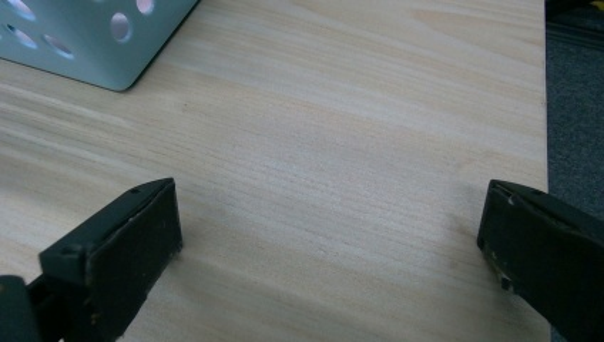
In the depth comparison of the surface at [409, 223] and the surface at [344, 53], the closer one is the surface at [409, 223].
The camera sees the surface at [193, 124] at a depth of 11.6 centimetres.
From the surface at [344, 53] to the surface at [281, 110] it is 3.9 centimetres.
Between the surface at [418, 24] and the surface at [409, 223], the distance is 9.4 centimetres.
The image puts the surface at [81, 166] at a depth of 10.9 centimetres.
